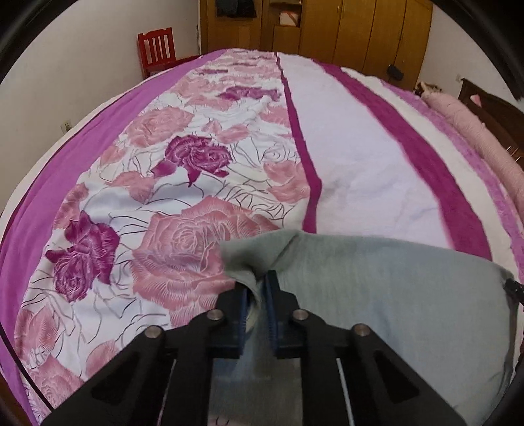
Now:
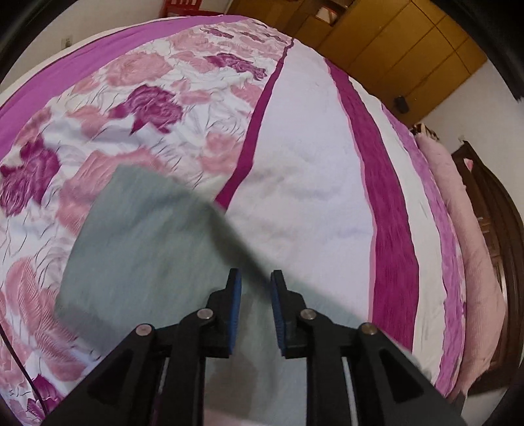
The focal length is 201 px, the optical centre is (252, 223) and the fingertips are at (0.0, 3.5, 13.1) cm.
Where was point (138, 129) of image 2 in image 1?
[195, 180]
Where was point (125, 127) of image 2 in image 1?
[180, 181]
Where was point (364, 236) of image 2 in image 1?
[432, 211]
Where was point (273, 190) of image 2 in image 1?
[346, 199]
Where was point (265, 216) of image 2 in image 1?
[352, 226]
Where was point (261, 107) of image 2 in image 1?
[295, 125]
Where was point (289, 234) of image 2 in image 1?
[377, 234]
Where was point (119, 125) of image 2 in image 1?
[171, 182]
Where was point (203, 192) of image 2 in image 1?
[294, 224]
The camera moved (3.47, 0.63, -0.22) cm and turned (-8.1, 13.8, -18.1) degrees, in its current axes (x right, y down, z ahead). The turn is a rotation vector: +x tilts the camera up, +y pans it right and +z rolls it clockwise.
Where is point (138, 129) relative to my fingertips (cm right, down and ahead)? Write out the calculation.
Match in image 1: (195, 180)
Lens distortion: too large to triangulate
Depth by eye ≈ 14.7 cm
Right of the camera ≈ -10.4 cm
Down from the camera ≈ -8.6 cm
Offset = (right, down, depth) - fingertips = (-10.4, -8.6, 14.7) - (0.0, 3.5, 13.1) = (-10.4, -12.1, 1.6) cm
Between the fingers? no
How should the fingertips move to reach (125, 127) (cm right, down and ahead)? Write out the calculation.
Match in image 1: (180, 181)
Lens distortion: too large to triangulate
Depth by eye ≈ 14.2 cm
Right of the camera ≈ -11.6 cm
Down from the camera ≈ -8.8 cm
Offset = (right, down, depth) - fingertips = (-11.6, -8.8, 14.2) - (0.0, 3.5, 13.1) = (-11.6, -12.3, 1.1) cm
Between the fingers? no
